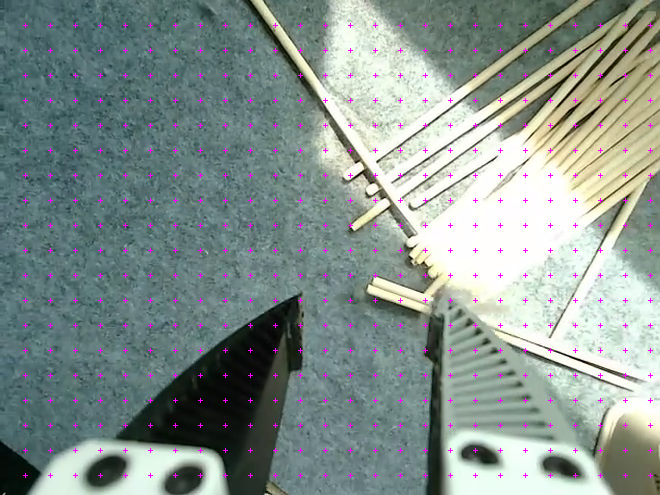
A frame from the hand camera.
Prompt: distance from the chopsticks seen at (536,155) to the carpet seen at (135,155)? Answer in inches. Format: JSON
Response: {"answer_in": 9.9}

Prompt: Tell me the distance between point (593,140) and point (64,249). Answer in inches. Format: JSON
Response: {"answer_in": 13.4}

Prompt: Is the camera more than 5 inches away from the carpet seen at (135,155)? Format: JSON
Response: {"answer": true}

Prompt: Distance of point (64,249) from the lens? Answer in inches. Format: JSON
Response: {"answer_in": 12.3}

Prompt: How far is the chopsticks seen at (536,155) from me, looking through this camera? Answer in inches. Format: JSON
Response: {"answer_in": 11.0}

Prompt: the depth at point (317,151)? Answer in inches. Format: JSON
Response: {"answer_in": 11.7}

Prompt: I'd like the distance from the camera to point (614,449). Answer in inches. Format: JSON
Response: {"answer_in": 10.6}

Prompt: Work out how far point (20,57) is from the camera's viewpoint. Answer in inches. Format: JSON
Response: {"answer_in": 12.2}

